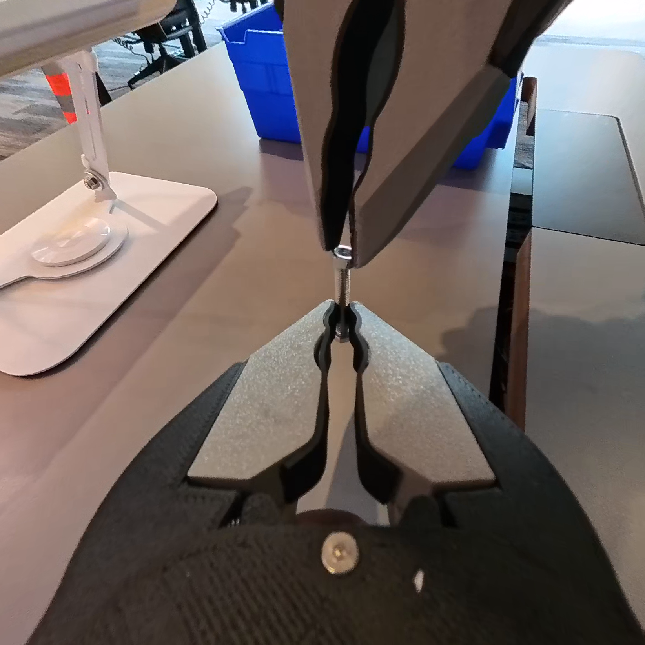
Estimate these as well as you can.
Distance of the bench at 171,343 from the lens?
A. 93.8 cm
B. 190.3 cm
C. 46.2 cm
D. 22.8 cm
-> D
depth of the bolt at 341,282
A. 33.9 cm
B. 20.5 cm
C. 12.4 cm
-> C
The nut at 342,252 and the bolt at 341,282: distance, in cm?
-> 1.2 cm.
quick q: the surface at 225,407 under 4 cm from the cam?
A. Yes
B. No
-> B
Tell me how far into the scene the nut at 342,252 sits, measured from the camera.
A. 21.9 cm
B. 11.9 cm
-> B
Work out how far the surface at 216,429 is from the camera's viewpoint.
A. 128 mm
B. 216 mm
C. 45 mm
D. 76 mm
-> D
